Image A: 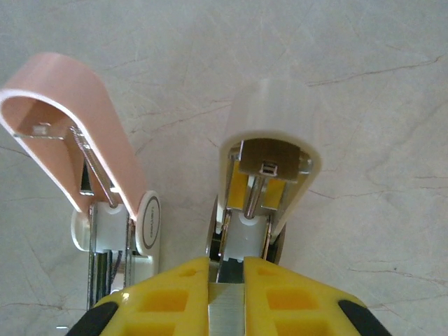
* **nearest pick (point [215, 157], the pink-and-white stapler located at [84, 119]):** the pink-and-white stapler located at [84, 119]
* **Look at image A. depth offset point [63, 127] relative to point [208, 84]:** -2 inches
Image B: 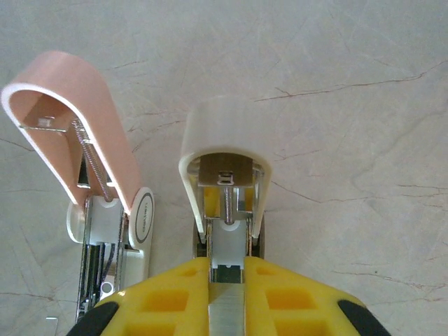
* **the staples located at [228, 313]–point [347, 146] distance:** 4 inches
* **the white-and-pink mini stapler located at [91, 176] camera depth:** 4 inches
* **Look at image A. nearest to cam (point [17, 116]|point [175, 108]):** point [17, 116]
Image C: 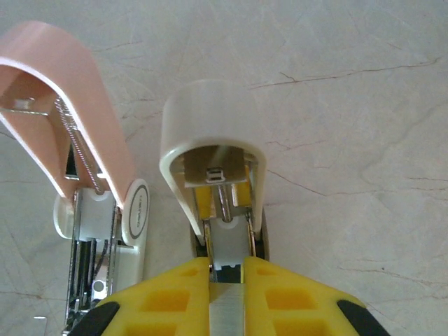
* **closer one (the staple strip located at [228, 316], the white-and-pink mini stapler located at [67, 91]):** the white-and-pink mini stapler
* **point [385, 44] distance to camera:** 5 inches
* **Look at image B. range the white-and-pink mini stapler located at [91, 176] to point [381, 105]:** 5 inches
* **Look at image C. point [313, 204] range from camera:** 5 inches
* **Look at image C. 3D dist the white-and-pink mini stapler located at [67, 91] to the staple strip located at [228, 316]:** 4 inches
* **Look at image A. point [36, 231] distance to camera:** 5 inches
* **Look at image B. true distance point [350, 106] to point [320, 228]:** 2 inches
